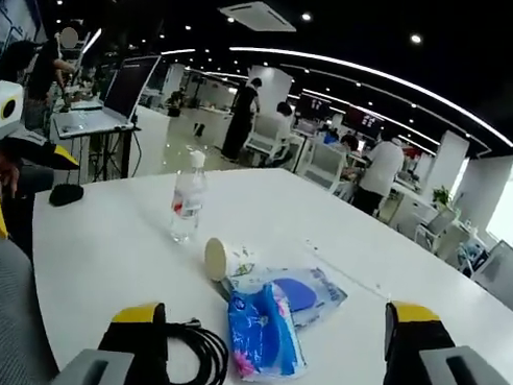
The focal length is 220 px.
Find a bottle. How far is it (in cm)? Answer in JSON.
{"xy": [190, 184], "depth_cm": 36.9}
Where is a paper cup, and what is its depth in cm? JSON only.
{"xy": [226, 261], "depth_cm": 33.1}
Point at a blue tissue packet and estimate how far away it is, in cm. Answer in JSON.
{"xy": [264, 340], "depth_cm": 24.7}
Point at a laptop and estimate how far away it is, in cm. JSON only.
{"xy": [114, 121], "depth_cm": 55.0}
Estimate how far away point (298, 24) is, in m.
2.499
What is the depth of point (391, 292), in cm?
48.8
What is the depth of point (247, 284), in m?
0.360
